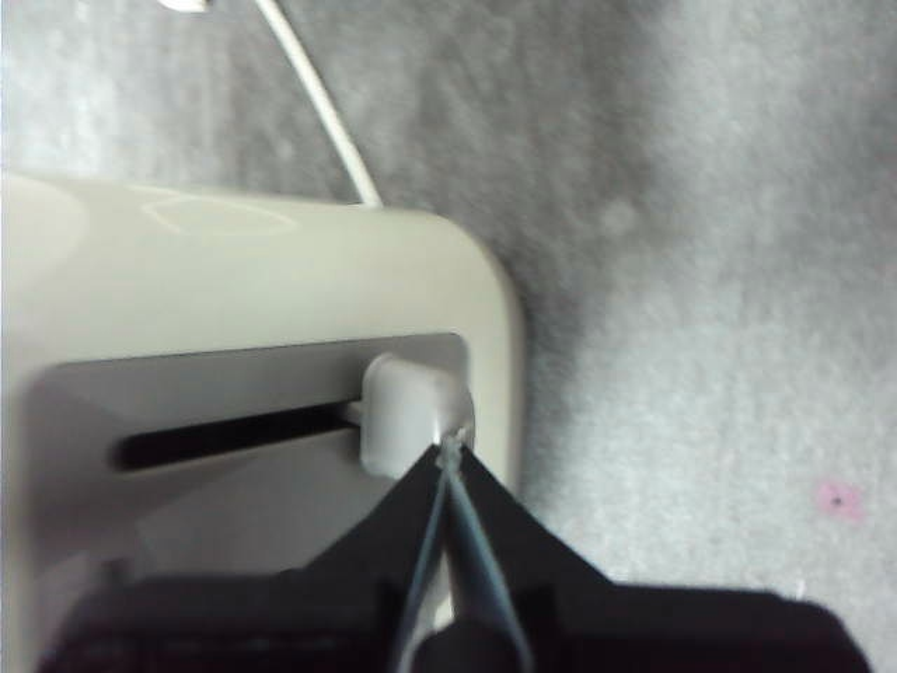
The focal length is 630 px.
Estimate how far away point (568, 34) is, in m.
0.20
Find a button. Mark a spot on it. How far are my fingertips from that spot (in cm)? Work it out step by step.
Where the fingertips would meet: at (459, 456), depth ~ 13.4 cm
Button: at (408, 417), depth ~ 14.4 cm
Forward = object depth - fingertip depth = 14.4 - 13.4 = 1.0 cm
Right of the fingertips ~ -1.2 cm
Down from the fingertips ~ -0.7 cm
Straight-line distance = sqrt(forward**2 + right**2 + down**2) = sqrt(1.0**2 + (-1.2)**2 + (-0.7)**2) = 1.7 cm
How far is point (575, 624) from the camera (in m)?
0.06
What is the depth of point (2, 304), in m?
0.10
